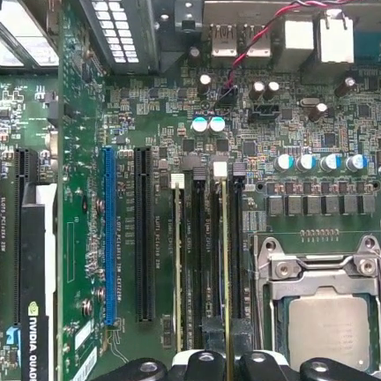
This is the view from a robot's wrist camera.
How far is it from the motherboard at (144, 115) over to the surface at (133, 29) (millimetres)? 50
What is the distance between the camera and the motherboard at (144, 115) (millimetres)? 193
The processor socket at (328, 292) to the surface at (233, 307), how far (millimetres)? 52
